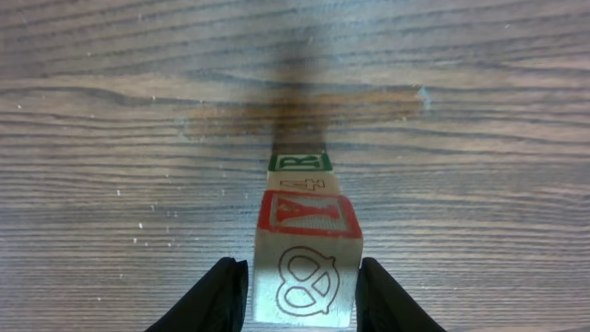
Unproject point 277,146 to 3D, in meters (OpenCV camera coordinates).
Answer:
(-0.009, -0.010, 0.173)

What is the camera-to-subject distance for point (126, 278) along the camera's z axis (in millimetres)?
199

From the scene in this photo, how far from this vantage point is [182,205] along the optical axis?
184mm

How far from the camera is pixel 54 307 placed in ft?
0.673

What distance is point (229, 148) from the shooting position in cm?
17.4

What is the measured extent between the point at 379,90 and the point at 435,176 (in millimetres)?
57

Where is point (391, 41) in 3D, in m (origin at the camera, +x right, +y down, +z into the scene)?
(0.047, -0.060, 0.157)

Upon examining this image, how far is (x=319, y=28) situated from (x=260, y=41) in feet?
0.096

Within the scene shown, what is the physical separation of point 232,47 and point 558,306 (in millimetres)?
249

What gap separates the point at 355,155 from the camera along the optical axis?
17.5 centimetres

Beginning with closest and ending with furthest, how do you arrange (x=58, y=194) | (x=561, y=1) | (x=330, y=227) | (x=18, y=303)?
(x=330, y=227)
(x=561, y=1)
(x=58, y=194)
(x=18, y=303)

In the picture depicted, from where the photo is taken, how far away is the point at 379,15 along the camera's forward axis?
15.4cm

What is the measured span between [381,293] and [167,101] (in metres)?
0.140

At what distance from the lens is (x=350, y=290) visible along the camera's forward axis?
0.088m

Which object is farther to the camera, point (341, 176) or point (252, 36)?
point (341, 176)

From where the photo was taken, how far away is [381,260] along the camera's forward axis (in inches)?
7.69

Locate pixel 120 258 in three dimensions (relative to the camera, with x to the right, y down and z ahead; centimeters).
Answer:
(-10.5, 5.5, 19.4)

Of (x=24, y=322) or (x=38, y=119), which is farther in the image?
(x=24, y=322)

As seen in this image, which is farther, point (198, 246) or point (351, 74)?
point (198, 246)

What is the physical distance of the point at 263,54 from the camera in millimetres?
159

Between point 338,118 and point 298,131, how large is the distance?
0.072ft

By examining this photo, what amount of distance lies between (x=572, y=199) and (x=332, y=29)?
16.4cm

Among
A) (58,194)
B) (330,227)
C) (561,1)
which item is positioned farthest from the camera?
(58,194)
